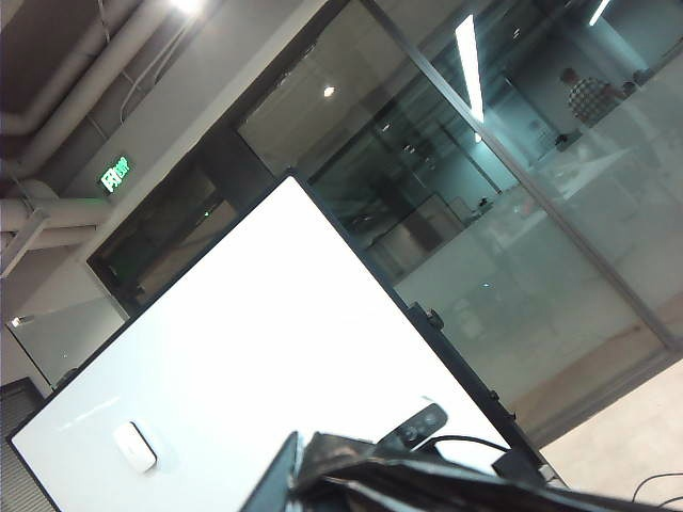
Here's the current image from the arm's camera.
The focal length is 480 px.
At what distance from the camera does point x=265, y=74 appear?
about 2.79m
Point x=265, y=74 and point x=470, y=309: distance?
about 1.81m
Does point x=626, y=303 or point x=328, y=178 sit farther from the camera?
point x=328, y=178
Please report the distance between the lens and point x=257, y=37.
about 2.72m
From the camera, how far is point x=82, y=114?
about 2.68m
depth from camera for point x=470, y=309
about 2.87m
what is distance of point x=515, y=325 to the camera
about 2.80m
